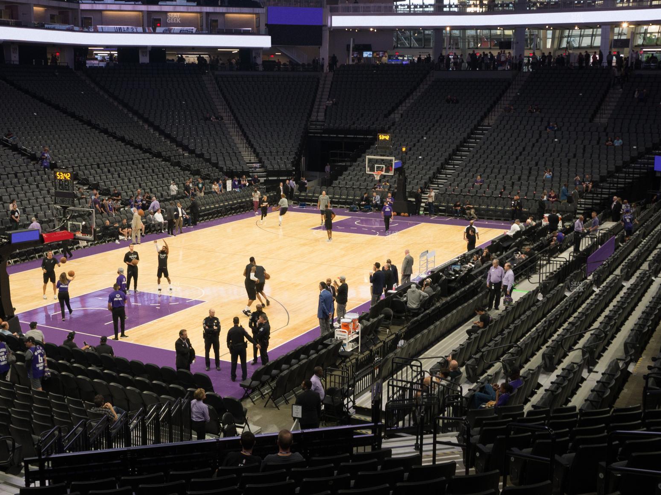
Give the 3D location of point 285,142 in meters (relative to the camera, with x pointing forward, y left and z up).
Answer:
(43.28, 2.43, 5.66)

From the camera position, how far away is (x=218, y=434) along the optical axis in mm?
11092

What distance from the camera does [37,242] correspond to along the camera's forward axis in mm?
17597

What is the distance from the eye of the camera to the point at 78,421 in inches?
423

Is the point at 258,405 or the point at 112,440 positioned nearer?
the point at 112,440

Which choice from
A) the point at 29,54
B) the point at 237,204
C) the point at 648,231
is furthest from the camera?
the point at 29,54

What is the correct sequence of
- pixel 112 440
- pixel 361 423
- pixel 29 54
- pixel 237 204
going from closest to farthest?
1. pixel 112 440
2. pixel 361 423
3. pixel 237 204
4. pixel 29 54

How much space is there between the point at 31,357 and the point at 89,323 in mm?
5883

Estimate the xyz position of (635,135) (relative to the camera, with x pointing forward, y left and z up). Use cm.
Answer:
(3816, -1405, 520)

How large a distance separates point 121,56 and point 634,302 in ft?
127

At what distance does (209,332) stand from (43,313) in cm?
629

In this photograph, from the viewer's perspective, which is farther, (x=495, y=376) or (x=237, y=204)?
(x=237, y=204)

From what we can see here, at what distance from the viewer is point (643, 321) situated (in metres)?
13.7

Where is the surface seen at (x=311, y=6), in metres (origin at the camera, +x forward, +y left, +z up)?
(49.57, 1.17, 14.92)

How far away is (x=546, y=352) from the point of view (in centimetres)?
1334

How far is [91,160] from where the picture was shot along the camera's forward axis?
3493 centimetres

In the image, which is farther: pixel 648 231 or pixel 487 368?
pixel 648 231

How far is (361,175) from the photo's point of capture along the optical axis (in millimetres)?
39348

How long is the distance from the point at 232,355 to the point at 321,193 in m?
22.3

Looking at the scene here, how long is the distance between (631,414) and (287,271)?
1600 centimetres

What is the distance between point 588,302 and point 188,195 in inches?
837

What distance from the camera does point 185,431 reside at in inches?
463

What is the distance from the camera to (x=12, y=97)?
37.9 meters
